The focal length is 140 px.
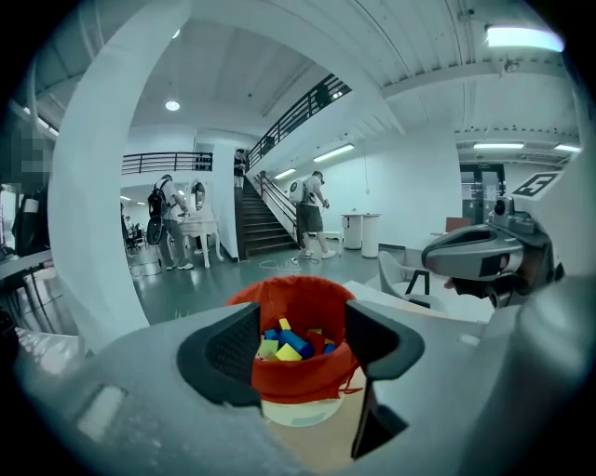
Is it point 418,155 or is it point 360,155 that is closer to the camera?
point 418,155

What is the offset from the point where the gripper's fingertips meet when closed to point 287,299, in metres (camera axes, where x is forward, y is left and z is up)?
(0.138, 0.033, -0.071)

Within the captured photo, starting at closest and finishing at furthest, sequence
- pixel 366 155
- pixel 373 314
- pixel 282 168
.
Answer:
pixel 373 314 → pixel 366 155 → pixel 282 168

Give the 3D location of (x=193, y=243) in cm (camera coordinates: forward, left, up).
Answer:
(346.4, 309.9, -27.7)

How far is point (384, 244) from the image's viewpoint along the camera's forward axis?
2.939 metres

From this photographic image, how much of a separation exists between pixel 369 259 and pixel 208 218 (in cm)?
289.7

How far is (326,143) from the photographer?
3169 millimetres

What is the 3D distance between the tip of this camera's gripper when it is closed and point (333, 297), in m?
0.127

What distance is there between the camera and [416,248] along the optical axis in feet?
7.862

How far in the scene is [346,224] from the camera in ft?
9.680

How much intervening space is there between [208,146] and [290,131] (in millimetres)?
4238

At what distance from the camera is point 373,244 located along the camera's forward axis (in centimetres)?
228.5

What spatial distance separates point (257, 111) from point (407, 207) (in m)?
6.908

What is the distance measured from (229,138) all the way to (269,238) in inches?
221.25

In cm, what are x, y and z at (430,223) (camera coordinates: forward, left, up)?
(213.8, -250.2, 19.2)

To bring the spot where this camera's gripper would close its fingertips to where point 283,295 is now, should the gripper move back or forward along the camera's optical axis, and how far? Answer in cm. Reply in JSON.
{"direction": "forward", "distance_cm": 13.5}

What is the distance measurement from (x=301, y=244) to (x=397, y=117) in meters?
3.162

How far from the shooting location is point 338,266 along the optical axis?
2.119 m

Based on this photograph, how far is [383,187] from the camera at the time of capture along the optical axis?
9.152 feet

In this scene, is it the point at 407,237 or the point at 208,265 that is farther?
the point at 407,237

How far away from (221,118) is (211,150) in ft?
4.709

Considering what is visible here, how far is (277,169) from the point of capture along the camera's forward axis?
15.971 ft

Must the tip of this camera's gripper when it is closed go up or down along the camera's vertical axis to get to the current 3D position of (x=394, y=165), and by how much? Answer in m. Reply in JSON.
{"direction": "up", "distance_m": 1.527}

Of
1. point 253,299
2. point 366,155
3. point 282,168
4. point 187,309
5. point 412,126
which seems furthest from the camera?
point 282,168

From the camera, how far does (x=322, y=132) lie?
8.503ft

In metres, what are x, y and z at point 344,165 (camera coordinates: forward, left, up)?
(3.454, -1.152, 1.812)

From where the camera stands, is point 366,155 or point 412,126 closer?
point 412,126
